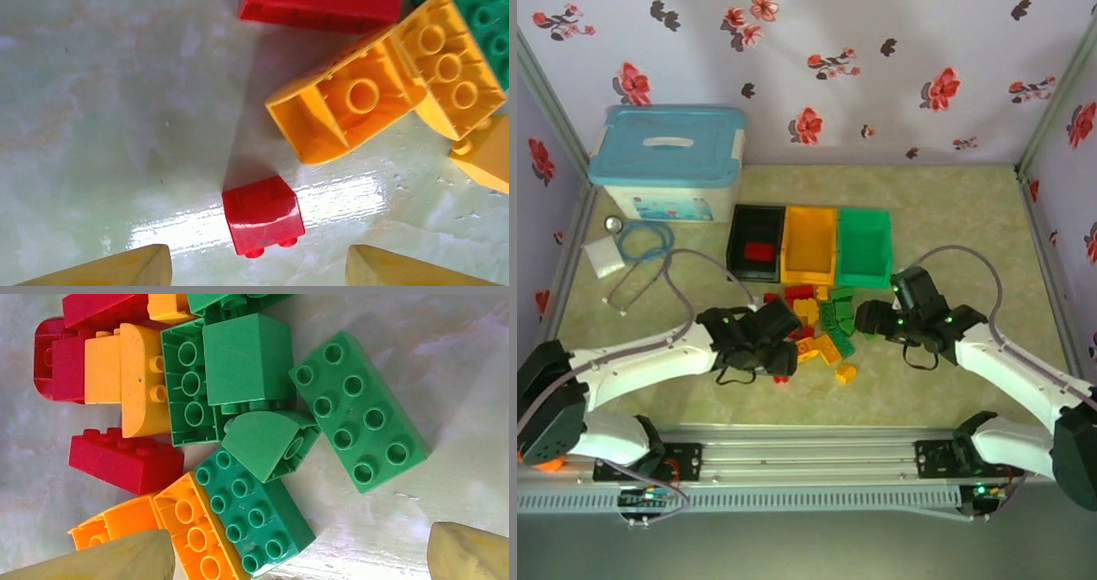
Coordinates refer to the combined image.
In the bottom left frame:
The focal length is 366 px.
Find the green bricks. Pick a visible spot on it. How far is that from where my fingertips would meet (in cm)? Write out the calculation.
Where the fingertips would meet: at (300, 543), depth ≈ 9.3 cm
Green bricks: at (360, 410), depth ≈ 15.2 cm
Forward = object depth − fingertip depth = 15.2 − 9.3 = 5.9 cm
Right of the fingertips ≈ 2.6 cm
Down from the fingertips ≈ -3.3 cm
Distance = √(forward² + right² + down²) = √(5.9² + 2.6² + (-3.3)²) = 7.2 cm
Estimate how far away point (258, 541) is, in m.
0.175
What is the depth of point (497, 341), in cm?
14.6
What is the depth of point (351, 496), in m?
0.174
